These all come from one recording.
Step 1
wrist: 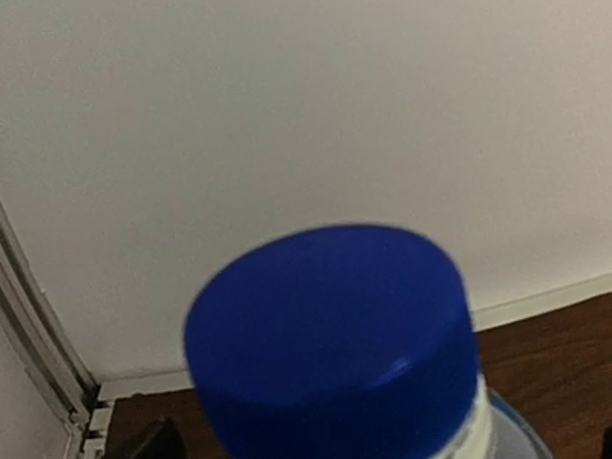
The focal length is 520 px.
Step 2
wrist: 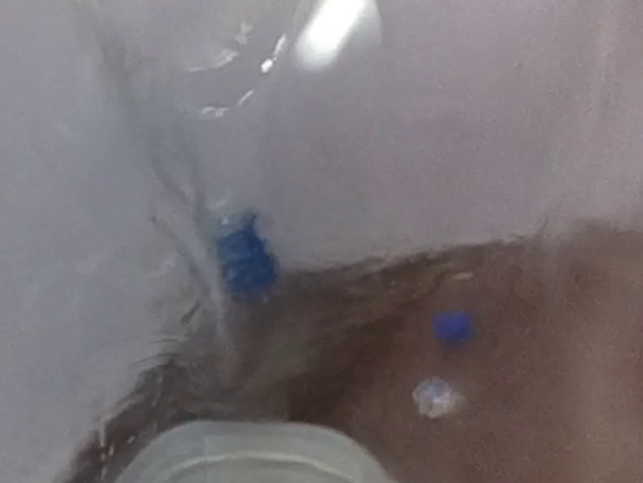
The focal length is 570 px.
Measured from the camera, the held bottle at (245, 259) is 540 mm away.
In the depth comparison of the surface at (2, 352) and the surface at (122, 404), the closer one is the surface at (2, 352).
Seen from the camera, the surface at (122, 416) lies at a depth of 631 mm.
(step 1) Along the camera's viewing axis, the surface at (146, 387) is 359 mm out.
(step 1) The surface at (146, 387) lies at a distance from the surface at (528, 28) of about 355 mm.
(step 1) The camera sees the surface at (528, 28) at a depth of 269 mm.
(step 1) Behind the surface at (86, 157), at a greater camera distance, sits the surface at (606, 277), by 47 mm.
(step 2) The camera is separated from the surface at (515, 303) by 556 mm.
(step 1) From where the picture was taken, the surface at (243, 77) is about 280 mm away.
